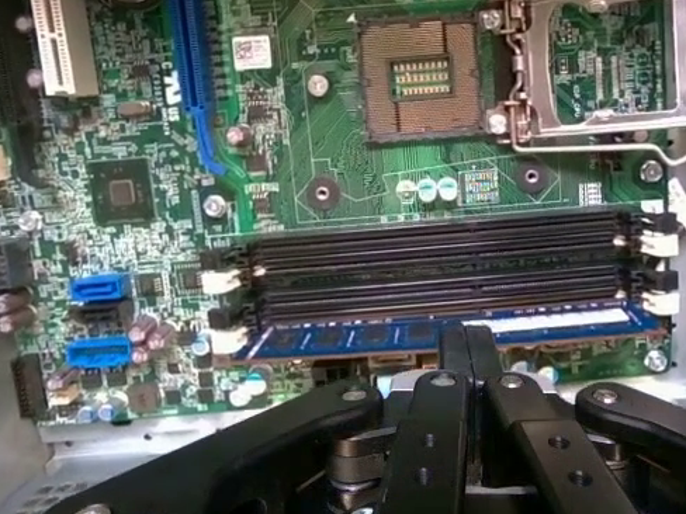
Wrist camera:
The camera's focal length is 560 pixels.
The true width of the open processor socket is 1.6in.
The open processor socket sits 7.6in from the camera.
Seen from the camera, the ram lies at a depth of 7.3in.
